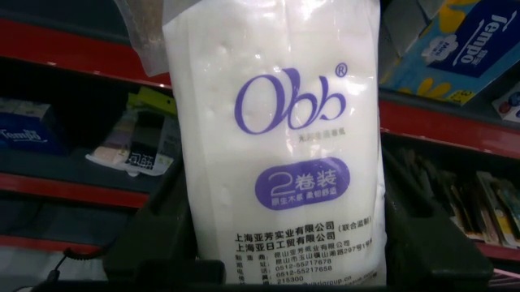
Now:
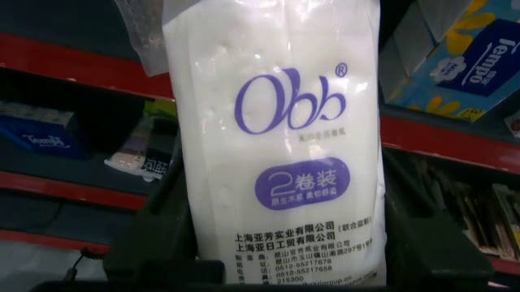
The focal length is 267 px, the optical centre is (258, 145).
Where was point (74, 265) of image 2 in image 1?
[56, 267]
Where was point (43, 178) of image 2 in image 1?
[19, 175]
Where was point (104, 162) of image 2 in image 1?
[85, 157]
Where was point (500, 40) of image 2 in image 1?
[492, 16]
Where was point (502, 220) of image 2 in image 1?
[486, 206]
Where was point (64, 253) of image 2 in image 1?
[45, 255]
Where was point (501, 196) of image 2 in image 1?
[485, 183]
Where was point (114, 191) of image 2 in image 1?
[97, 187]
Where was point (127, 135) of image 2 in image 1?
[109, 129]
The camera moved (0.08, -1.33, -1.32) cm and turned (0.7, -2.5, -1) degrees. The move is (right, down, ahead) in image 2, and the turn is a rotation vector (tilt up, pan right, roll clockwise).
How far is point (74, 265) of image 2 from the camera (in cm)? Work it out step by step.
Same point in image 1: (56, 267)
Lens distortion: small
Without the rotation = (56, 267) rotated by (-0.7, 2.5, 1) degrees = (71, 264)
Disparity in x = 71 - 74 = -3 px, too small to triangulate
Depth ≈ 90.8 cm
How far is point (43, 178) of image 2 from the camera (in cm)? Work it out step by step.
Same point in image 1: (19, 175)
Lens distortion: small
Without the rotation = (19, 175) rotated by (-0.7, 2.5, 1) degrees = (38, 173)
Disparity in x = 38 - 43 = -5 px, too small to triangulate
Depth ≈ 62.7 cm
